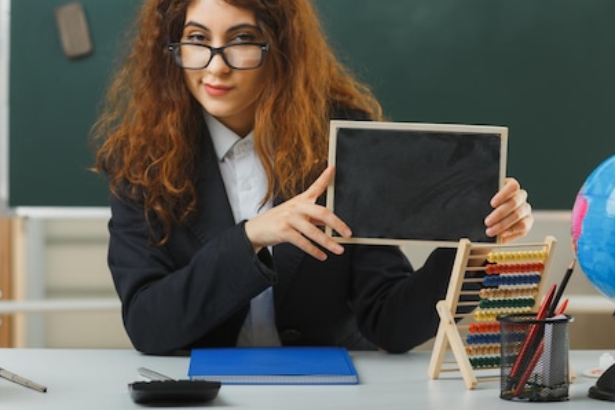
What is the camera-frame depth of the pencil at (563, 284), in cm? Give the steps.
Edge pixels: (574, 259), (548, 317)
Physical size across the line of sight ~ 8.8 cm
Size in the image = sqrt((574 - 548)**2 + (317 - 259)**2) = 64 px
Focal length ~ 1160 px
Distance from the camera = focal length * physical size / size in the image = 1160 * 8.8 / 64 = 159.5 cm
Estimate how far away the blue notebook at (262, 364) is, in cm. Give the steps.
Edge pixels: (188, 366), (354, 366)
Physical size across the line of sight ~ 25.3 cm
Size in the image = 354 - 188 = 166 px
Distance from the camera = focal length * physical size / size in the image = 1160 * 25.3 / 166 = 176.8 cm
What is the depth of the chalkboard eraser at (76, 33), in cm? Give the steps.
Edge pixels: (67, 3), (80, 58)
Physical size across the line of sight ~ 17.5 cm
Size in the image = sqrt((80 - 67)**2 + (58 - 3)**2) = 57 px
Distance from the camera = focal length * physical size / size in the image = 1160 * 17.5 / 57 = 356.1 cm
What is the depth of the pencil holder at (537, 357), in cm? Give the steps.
Edge pixels: (532, 313), (532, 402)
Physical size across the line of sight ~ 12.0 cm
Size in the image = 402 - 313 = 89 px
Distance from the camera = focal length * physical size / size in the image = 1160 * 12.0 / 89 = 156.4 cm
